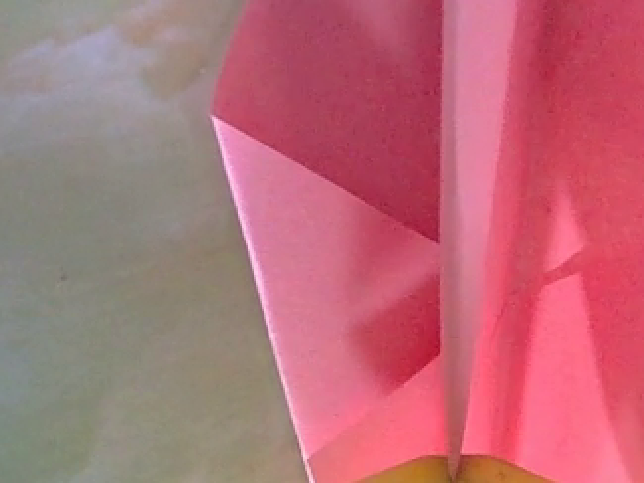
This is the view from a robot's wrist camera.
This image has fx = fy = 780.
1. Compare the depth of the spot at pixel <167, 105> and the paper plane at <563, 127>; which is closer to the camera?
the spot at pixel <167, 105>
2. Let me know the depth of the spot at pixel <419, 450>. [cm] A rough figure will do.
11 cm
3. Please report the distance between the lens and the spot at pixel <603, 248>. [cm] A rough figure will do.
10 cm
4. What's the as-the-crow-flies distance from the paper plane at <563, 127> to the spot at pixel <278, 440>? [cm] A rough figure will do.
6 cm
